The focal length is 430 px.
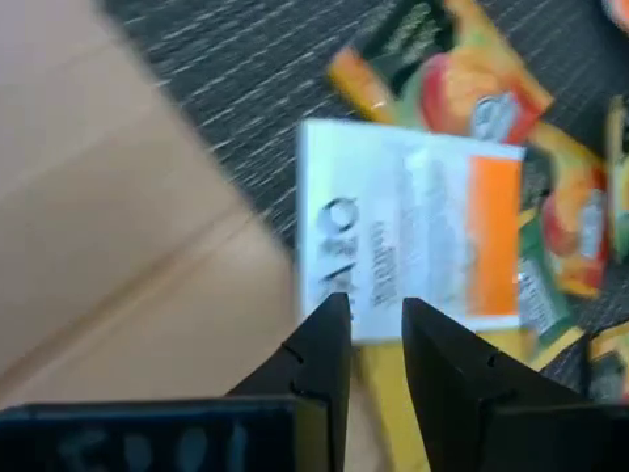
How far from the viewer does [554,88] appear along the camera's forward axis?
0.176 metres

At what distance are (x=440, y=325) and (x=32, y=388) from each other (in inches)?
3.68

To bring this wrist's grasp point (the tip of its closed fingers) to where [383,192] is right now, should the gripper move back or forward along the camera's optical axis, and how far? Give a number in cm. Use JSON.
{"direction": "forward", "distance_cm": 2.6}

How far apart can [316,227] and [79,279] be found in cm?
6.3

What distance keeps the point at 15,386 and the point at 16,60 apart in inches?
2.85

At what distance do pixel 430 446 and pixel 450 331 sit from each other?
0.076 feet

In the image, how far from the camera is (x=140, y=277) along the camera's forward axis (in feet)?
0.360

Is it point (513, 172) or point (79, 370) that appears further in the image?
point (513, 172)

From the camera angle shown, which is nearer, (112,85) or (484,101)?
(112,85)

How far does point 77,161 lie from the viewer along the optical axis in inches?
4.06

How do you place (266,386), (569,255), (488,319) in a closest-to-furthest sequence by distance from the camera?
1. (266,386)
2. (488,319)
3. (569,255)

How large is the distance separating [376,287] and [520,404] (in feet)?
0.262

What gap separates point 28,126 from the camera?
9.9cm

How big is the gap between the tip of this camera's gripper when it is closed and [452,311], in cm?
4.4

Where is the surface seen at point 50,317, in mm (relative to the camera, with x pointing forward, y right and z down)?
(102, -61, 19)

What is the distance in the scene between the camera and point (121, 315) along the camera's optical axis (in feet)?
0.355

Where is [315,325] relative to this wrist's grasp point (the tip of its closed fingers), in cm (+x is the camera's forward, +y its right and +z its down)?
(-2.3, -1.7, -0.2)

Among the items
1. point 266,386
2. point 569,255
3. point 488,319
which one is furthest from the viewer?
point 569,255

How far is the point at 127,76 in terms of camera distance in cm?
10.7

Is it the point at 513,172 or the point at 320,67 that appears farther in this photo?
the point at 513,172

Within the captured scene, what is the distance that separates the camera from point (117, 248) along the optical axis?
0.352ft

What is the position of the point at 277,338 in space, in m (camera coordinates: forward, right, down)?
(0.126, -0.011, 0.030)

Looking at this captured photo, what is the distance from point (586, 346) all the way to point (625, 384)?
0.152 feet

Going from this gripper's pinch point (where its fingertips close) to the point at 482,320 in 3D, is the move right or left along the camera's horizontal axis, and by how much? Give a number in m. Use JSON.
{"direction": "right", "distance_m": 0.043}

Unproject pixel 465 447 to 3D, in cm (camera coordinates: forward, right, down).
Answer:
(6.5, 2.4, 3.3)

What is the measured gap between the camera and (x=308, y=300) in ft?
0.419

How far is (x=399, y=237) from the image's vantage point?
5.37 inches
